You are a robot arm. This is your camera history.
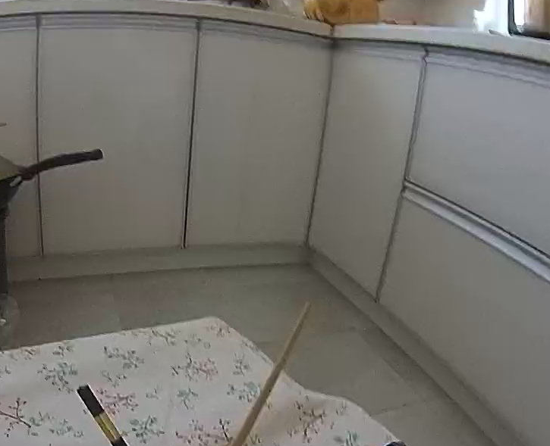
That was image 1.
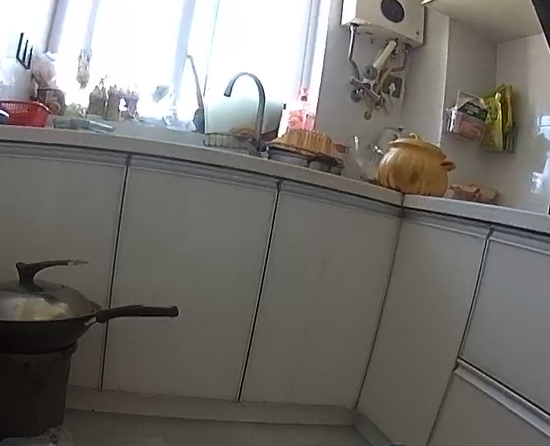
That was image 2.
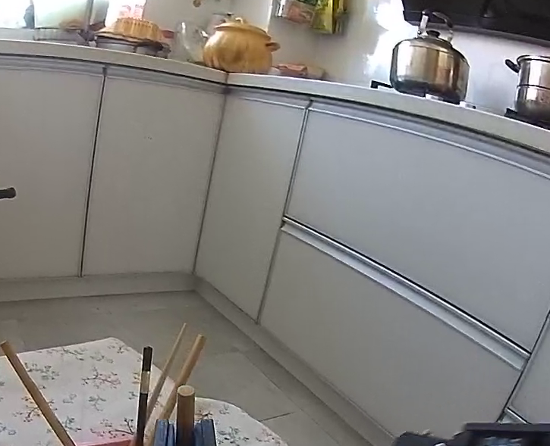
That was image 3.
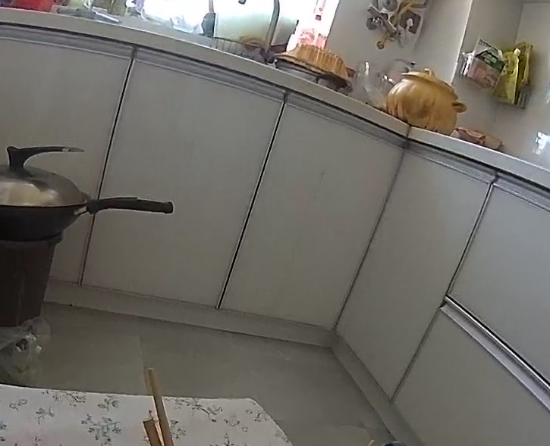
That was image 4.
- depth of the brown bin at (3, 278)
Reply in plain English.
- The brown bin at (3, 278) sits 0.85 metres from the camera.
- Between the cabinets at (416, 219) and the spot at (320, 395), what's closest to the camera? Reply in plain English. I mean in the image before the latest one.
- Weighing the cabinets at (416, 219) against the spot at (320, 395) for camera distance, the nearer is the cabinets at (416, 219).
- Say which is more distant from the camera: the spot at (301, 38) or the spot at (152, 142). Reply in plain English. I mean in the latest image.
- Of the pair the spot at (301, 38) and the spot at (152, 142), the one farther out is the spot at (301, 38).
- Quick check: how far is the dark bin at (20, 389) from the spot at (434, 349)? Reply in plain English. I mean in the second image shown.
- The dark bin at (20, 389) and the spot at (434, 349) sit about 1.01 metres from each other.
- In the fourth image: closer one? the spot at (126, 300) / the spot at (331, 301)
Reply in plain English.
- The spot at (126, 300) and the spot at (331, 301) differ in depth, and the closer of them is the spot at (126, 300).
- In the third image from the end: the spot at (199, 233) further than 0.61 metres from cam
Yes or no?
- yes
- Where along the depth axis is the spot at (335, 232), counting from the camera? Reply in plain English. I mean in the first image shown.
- From where the picture was taken, the spot at (335, 232) is about 1.37 metres away.
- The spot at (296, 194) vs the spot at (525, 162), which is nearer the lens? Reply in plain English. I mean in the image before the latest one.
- Of the spot at (296, 194) and the spot at (525, 162), nearest the camera position is the spot at (525, 162).
